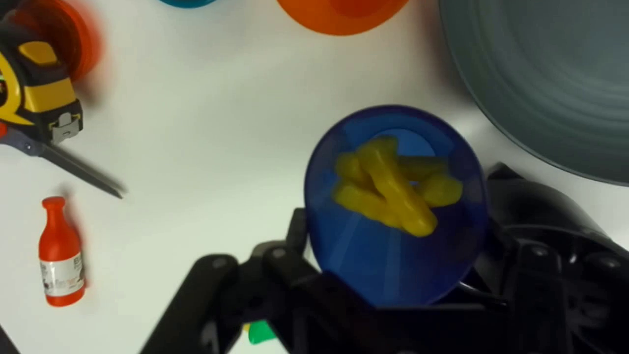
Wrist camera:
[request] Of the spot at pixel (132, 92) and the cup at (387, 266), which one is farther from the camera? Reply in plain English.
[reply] That's the spot at pixel (132, 92).
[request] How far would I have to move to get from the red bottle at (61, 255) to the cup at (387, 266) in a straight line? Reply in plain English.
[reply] Roughly 321 mm in a straight line.
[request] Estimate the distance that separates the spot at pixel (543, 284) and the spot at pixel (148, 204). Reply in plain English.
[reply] Looks like 315 mm.
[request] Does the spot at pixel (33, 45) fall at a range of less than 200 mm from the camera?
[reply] Nope
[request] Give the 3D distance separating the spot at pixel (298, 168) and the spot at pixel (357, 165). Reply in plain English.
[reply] Looks like 135 mm.
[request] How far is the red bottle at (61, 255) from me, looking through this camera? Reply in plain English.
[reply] Its depth is about 333 mm.
